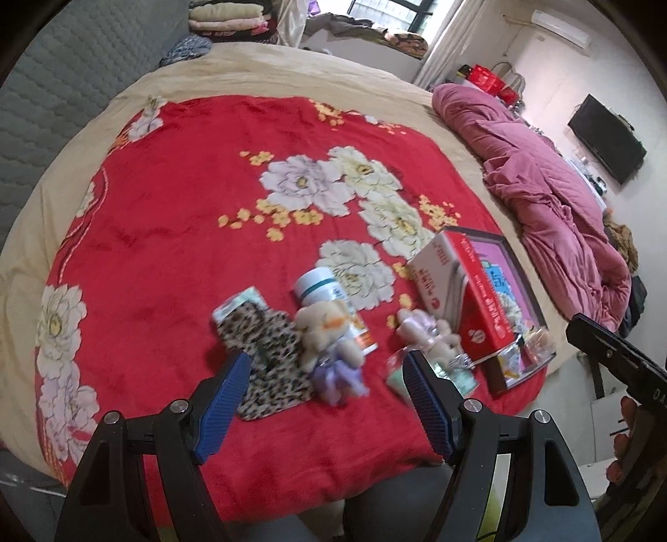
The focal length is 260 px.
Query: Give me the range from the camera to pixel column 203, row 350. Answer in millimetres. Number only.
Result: 232
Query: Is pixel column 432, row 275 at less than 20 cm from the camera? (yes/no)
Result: no
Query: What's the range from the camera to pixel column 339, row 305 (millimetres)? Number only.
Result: 240
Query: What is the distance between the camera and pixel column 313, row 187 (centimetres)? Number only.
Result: 41.7
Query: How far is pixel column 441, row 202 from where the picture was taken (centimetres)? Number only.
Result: 53.0
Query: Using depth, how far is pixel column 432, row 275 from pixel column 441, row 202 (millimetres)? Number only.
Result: 285
